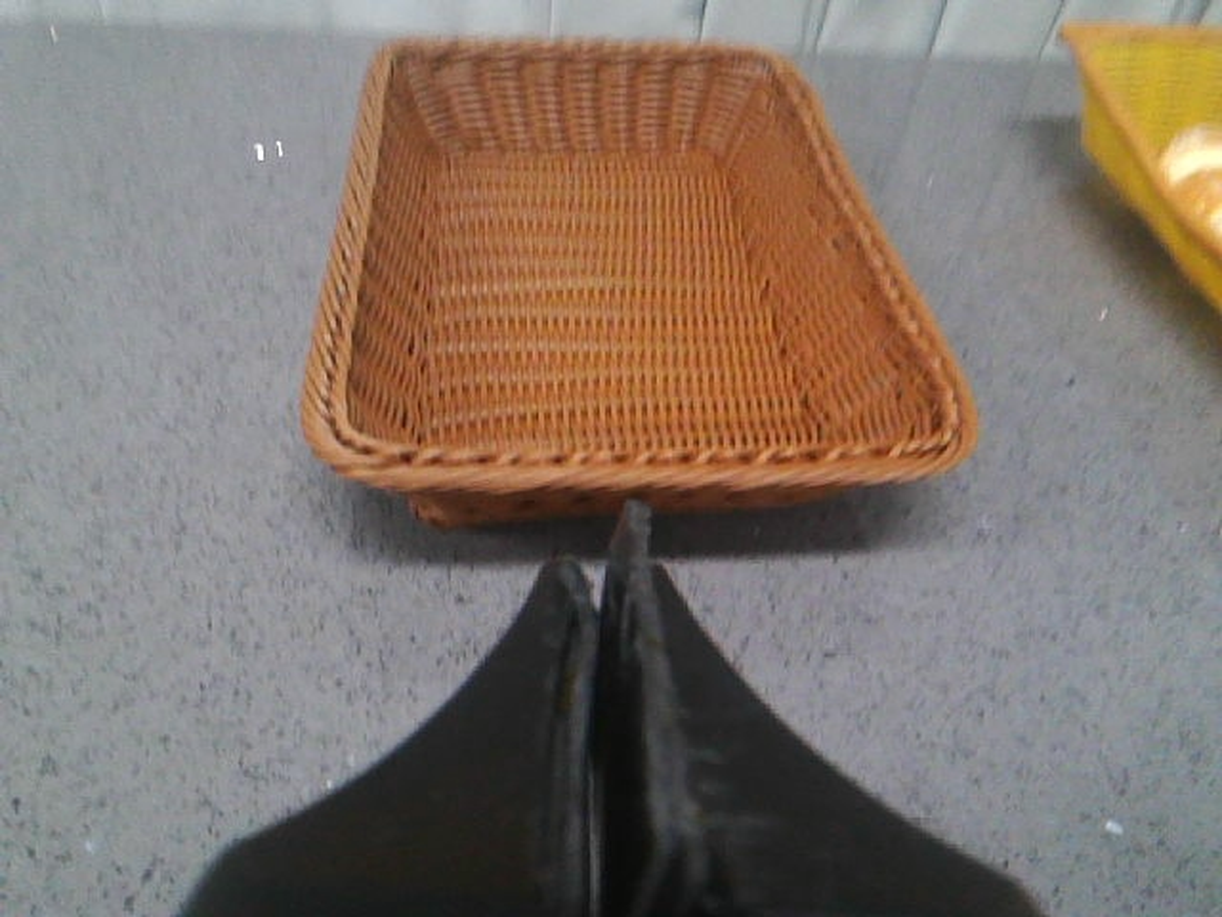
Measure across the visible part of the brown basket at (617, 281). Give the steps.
True size ≈ 24.0 cm
Edge pixels: (325, 282), (909, 282)
Size in pixels = 909 - 325 = 584 px
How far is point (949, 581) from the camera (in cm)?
37.1
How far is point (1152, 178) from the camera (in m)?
0.50
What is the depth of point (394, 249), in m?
0.43
